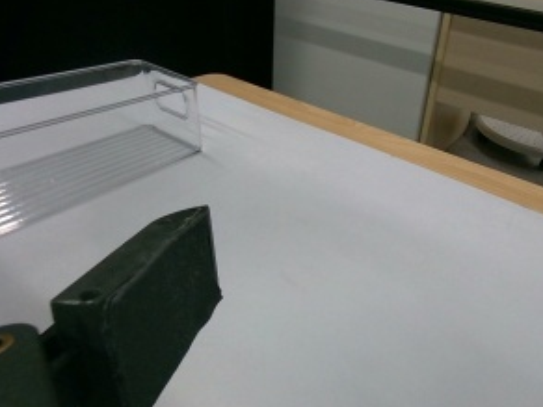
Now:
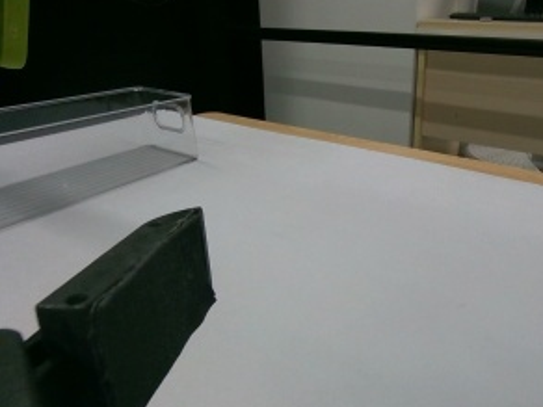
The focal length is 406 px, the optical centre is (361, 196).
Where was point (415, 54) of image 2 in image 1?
[440, 14]
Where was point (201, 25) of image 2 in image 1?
out of view
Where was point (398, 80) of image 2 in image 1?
[419, 40]
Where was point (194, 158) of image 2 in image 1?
[197, 151]
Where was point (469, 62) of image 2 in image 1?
[497, 29]
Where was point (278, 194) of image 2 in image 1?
[288, 211]
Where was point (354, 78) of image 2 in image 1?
[371, 32]
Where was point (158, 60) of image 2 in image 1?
out of view
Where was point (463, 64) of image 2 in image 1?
[491, 30]
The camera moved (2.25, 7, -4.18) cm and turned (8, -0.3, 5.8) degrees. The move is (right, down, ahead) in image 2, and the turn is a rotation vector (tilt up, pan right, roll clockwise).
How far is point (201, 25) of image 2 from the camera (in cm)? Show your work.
Match in image 1: out of view, so can't triangulate
Depth by eye ≈ 142.4 cm
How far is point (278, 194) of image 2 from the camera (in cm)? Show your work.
Match in image 1: (288, 211)
Lens distortion: small
With the camera's turn undone = (288, 211) rotated by (-8, 0.3, -5.8) degrees = (294, 276)
Disparity in y = 276 - 194 = 82 px
Pixels from centre = 276 - 196 = 80 px
Depth = (focal length · move down - pixels from centre · move ahead) / disparity = (406 · 7 - 80 · (-4.18)) / 82 = (2842 - (-334.4)) / 82 = 3176.4 / 82 = 38.7 cm
